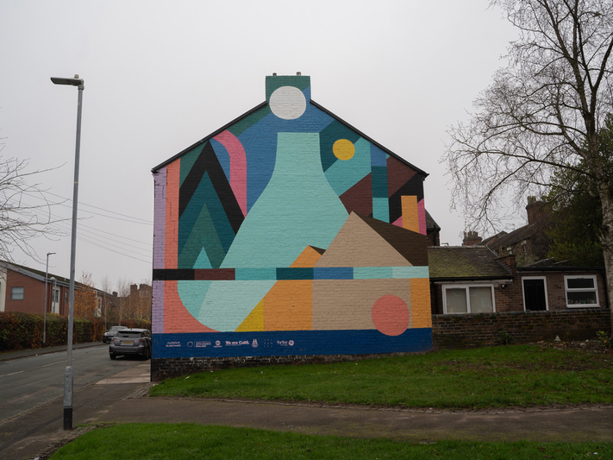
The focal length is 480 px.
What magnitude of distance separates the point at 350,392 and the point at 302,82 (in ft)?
38.9

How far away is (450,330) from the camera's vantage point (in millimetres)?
17223

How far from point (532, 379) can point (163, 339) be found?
36.7 ft

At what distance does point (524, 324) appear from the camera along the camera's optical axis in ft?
57.4

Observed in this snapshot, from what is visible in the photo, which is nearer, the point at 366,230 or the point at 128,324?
the point at 366,230

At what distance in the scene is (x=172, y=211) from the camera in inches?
662

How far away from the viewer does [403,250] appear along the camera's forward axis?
1749 centimetres

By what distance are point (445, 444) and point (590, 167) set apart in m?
12.8

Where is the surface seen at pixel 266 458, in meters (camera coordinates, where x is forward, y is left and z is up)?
(6.79, 0.57, -3.27)

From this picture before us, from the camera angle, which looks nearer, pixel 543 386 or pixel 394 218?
pixel 543 386

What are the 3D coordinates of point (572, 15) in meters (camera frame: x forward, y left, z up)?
(15.99, -8.86, 7.14)

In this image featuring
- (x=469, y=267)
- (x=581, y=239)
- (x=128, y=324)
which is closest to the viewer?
(x=469, y=267)

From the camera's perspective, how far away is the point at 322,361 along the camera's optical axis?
54.1 ft

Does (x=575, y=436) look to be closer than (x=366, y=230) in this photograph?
Yes

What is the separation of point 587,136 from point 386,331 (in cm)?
946

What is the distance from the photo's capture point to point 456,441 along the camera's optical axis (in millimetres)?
7249

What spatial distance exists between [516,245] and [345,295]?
39553 mm

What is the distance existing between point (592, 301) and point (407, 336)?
9.93 metres

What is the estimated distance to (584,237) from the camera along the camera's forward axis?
2993 cm

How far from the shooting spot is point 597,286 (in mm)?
21118

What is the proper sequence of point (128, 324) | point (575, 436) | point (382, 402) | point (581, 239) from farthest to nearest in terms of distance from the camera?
point (128, 324)
point (581, 239)
point (382, 402)
point (575, 436)

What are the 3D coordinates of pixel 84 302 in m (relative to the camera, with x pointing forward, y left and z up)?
(58.09, 27.36, -8.93)

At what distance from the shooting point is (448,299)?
20.0 metres
